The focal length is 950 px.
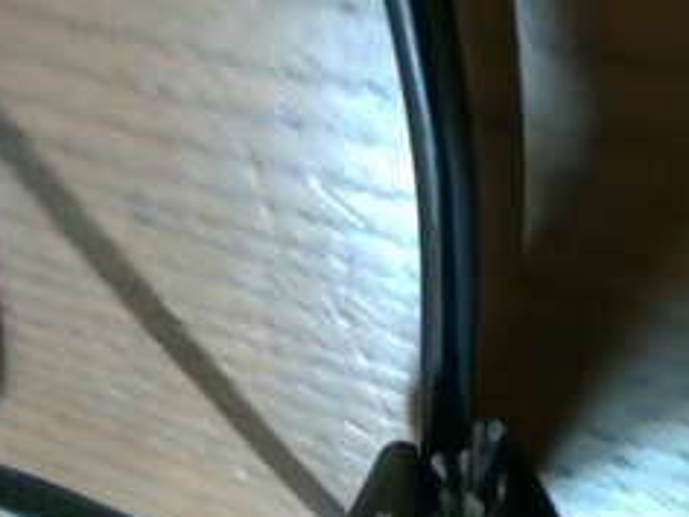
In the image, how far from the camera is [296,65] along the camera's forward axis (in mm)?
74

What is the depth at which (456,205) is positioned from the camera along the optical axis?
2.93 inches

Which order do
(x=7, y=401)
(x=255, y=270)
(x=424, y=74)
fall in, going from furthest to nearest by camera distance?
(x=7, y=401) > (x=255, y=270) > (x=424, y=74)

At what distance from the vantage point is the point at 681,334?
0.249 feet

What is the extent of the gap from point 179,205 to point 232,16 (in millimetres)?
22

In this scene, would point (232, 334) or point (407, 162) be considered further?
point (232, 334)

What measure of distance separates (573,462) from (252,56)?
49mm

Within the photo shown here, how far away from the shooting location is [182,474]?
0.120m

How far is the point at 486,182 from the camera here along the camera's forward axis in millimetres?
74

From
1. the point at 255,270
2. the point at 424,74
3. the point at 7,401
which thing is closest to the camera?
the point at 424,74

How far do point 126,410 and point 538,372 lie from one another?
0.173 feet

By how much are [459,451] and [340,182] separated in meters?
0.029

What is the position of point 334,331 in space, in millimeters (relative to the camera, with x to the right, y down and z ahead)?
(-1, 7, 92)

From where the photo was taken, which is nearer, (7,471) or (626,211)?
(626,211)

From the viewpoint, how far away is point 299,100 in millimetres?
76

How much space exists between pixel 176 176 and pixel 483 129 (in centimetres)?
3.0

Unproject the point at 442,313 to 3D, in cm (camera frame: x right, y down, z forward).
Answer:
(0.9, 0.5, 8.2)

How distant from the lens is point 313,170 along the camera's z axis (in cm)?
8.0

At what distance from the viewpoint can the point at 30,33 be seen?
83 millimetres

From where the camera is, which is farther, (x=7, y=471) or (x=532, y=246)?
(x=7, y=471)

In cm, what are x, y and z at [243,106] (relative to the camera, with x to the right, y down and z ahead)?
(-0.8, -1.3, 7.9)

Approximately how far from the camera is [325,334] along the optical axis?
0.093m

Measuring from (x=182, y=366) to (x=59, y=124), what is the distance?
30 millimetres
